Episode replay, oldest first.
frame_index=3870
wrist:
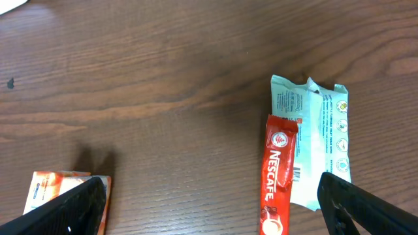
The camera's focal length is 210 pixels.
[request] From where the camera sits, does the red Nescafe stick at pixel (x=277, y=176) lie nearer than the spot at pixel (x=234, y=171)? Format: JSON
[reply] {"answer": true}
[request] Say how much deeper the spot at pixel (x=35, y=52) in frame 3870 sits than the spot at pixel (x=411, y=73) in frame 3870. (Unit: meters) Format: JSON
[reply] {"answer_m": 0.068}
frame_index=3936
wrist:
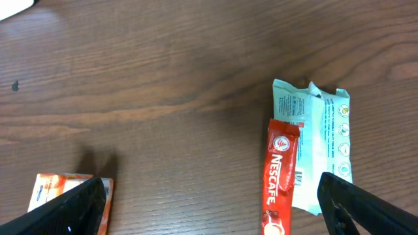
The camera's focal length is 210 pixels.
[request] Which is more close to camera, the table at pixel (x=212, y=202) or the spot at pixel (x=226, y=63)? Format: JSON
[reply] {"answer": "table at pixel (x=212, y=202)"}
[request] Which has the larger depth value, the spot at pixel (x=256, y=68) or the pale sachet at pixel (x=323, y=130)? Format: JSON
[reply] {"answer": "spot at pixel (x=256, y=68)"}
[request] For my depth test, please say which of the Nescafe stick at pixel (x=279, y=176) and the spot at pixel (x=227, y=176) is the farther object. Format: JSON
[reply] {"answer": "spot at pixel (x=227, y=176)"}
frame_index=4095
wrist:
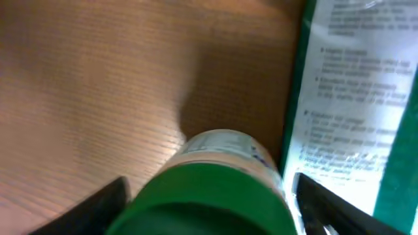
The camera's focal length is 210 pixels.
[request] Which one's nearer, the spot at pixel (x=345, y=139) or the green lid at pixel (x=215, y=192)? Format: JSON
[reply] {"answer": "green lid at pixel (x=215, y=192)"}
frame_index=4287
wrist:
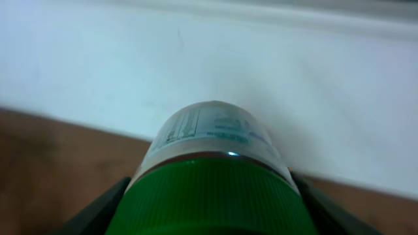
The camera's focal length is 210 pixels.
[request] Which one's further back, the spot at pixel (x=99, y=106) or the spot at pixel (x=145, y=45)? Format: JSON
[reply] {"answer": "spot at pixel (x=99, y=106)"}
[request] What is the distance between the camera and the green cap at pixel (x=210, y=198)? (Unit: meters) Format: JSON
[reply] {"answer_m": 0.056}
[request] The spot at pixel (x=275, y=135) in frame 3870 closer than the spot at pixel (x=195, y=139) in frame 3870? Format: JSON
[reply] {"answer": true}
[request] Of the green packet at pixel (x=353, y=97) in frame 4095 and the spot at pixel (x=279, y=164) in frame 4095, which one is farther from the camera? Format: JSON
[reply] {"answer": "spot at pixel (x=279, y=164) in frame 4095"}
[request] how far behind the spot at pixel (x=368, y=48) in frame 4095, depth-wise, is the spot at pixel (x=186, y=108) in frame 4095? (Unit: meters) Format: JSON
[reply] {"answer_m": 0.035}
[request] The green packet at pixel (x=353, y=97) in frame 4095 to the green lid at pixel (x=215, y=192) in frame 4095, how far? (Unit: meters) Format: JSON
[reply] {"answer_m": 0.090}
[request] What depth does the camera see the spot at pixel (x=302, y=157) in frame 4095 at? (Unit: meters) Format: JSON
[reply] {"answer_m": 0.117}
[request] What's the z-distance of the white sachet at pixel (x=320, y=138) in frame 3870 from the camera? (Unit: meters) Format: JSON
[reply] {"answer_m": 0.205}
